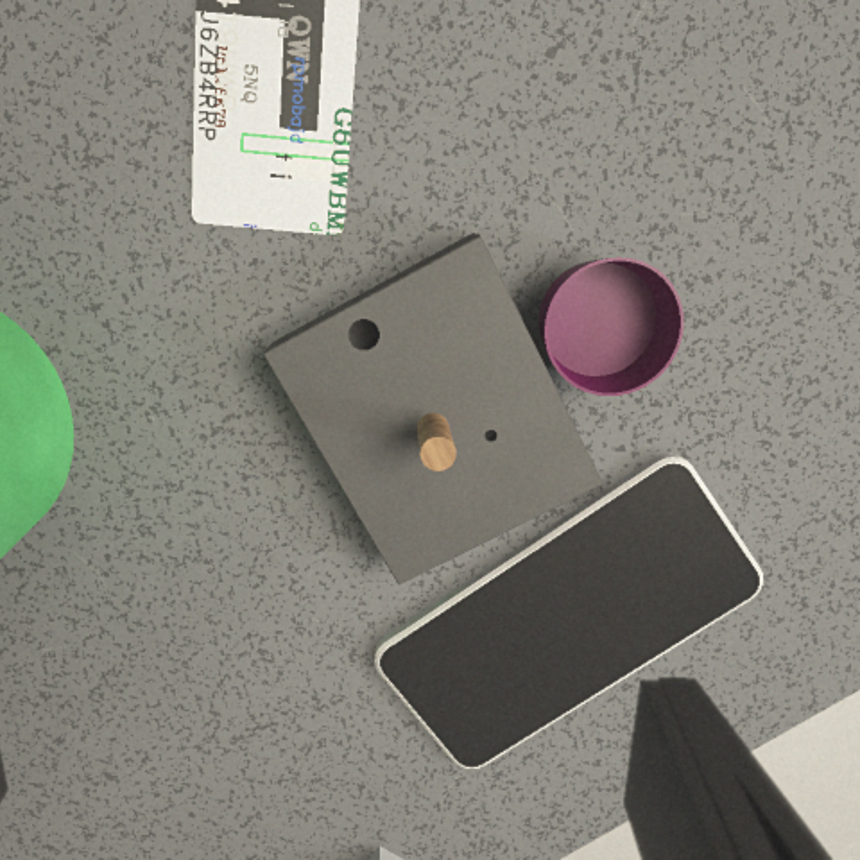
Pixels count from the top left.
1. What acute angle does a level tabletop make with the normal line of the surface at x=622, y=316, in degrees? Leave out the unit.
90
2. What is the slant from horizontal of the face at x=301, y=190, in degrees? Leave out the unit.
0
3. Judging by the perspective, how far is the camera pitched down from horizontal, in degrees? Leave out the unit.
74
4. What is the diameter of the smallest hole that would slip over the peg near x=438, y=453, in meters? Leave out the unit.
0.011
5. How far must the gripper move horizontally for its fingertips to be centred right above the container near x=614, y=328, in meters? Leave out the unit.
0.087
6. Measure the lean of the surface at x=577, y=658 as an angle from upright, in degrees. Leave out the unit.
90
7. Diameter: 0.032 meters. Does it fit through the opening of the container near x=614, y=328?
Yes
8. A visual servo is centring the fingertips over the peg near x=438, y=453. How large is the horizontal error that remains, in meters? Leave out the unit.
0.030
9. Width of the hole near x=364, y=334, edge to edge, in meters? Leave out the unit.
0.011
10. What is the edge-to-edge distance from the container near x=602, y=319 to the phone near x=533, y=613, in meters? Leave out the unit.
0.037
